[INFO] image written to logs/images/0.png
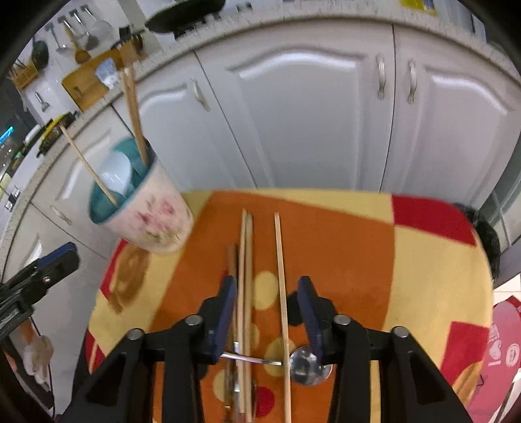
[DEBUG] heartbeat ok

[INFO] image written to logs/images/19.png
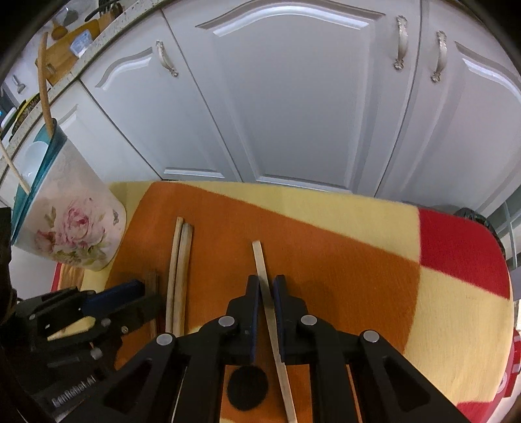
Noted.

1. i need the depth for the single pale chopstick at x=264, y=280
12.7 centimeters
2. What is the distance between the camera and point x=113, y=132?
54.6 centimeters
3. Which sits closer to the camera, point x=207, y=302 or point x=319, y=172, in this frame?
Point x=207, y=302
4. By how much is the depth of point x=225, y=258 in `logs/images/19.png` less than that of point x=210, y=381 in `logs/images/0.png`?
2.2 centimeters
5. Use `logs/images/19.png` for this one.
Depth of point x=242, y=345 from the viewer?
7.0 centimeters
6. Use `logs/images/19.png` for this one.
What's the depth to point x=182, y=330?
12.3 centimeters
